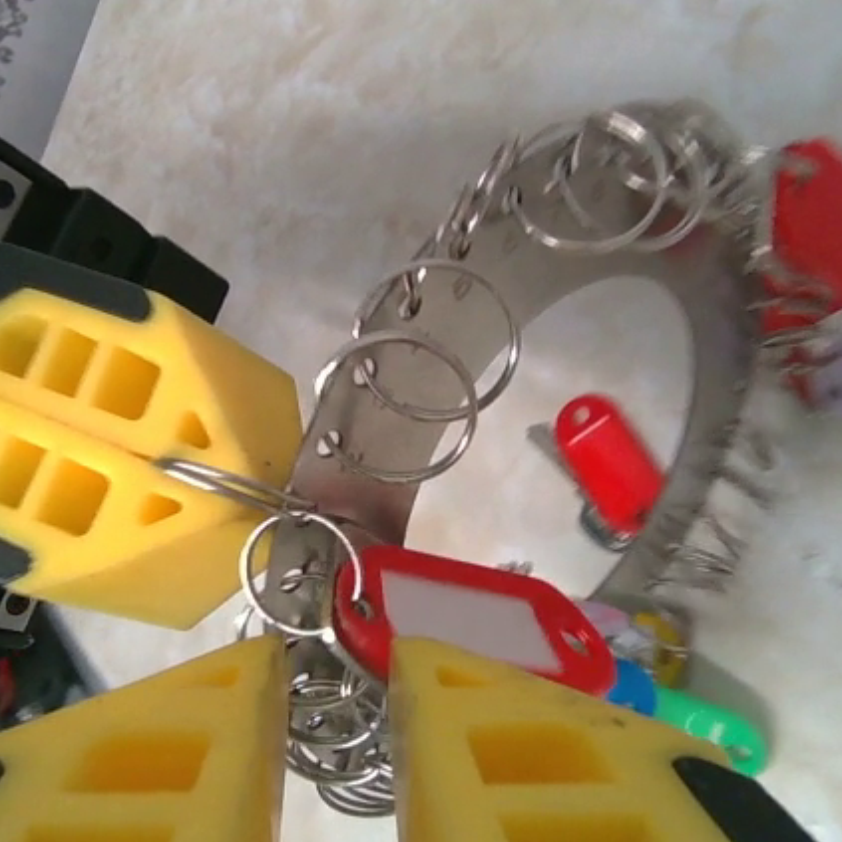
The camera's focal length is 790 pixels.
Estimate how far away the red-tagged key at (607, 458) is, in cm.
25.6
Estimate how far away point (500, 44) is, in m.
0.32
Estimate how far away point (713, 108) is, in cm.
24.5
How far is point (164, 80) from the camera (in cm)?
54.1
